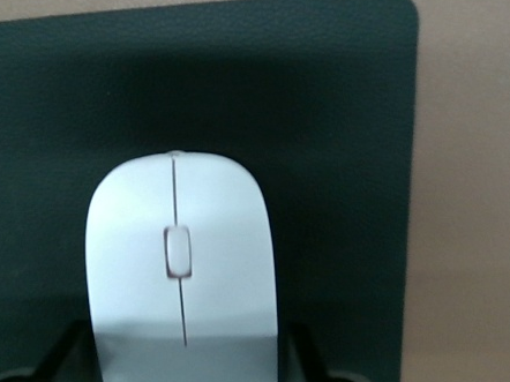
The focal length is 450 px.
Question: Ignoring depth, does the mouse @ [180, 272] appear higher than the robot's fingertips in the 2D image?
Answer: yes

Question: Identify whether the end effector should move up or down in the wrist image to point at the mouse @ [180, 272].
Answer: up

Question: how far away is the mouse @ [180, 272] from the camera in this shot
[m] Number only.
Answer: 0.138

